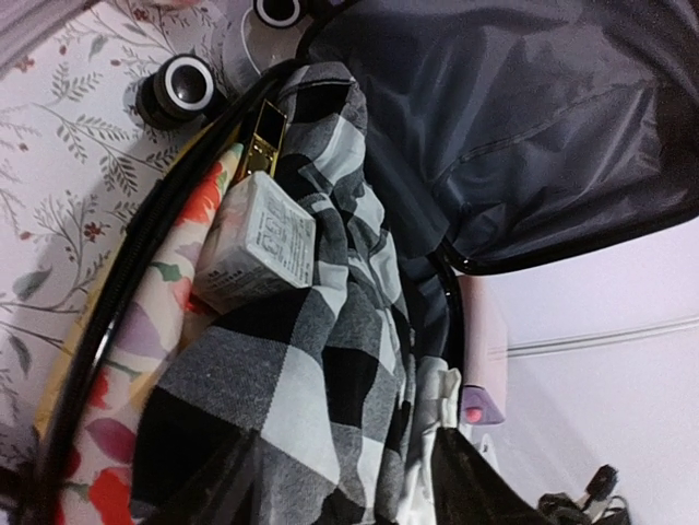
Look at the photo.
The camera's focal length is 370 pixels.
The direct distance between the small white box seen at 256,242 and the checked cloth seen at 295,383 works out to seven centimetres.
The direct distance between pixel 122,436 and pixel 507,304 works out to eighty-five centimetres.
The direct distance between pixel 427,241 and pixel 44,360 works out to forty centimetres.
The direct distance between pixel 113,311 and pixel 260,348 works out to six centimetres.
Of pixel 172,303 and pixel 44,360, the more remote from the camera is pixel 44,360.
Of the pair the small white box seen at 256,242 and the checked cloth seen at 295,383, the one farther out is the small white box.
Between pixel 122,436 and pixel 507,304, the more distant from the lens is pixel 507,304.
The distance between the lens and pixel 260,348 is thirteen centimetres.
